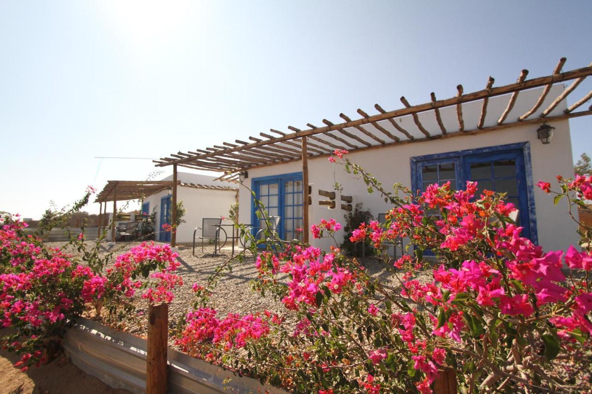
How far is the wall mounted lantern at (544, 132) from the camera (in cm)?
393.9
